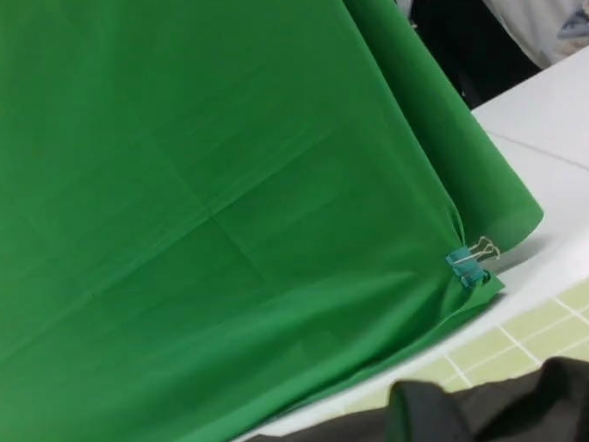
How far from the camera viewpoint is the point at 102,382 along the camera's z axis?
0.719 m

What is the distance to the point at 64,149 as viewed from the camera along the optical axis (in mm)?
684

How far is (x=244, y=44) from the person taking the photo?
66.7 centimetres

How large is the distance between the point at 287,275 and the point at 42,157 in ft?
0.801

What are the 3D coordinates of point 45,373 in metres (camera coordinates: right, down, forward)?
(-0.234, 0.144, 0.717)

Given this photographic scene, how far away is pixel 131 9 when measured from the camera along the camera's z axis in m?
0.662

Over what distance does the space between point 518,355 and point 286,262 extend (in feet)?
0.707

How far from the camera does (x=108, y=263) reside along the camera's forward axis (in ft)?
2.300

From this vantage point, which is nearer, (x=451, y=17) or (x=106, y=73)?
(x=106, y=73)

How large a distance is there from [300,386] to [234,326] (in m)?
0.080

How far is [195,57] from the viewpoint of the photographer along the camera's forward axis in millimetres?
669

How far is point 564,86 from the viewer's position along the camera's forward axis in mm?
1282

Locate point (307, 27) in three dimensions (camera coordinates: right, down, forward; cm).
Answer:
(1.1, -16.3, 66.4)

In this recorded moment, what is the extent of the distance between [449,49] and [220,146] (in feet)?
3.890

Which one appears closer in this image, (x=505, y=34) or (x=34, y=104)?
(x=34, y=104)

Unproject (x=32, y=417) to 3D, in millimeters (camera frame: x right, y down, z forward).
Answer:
(-248, 186, 721)

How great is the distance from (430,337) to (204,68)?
30.2 cm

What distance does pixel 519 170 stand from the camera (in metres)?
0.997

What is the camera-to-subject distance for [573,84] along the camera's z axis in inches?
49.83

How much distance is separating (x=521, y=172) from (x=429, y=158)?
30.7 centimetres

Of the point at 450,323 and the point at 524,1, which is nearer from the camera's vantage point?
the point at 450,323
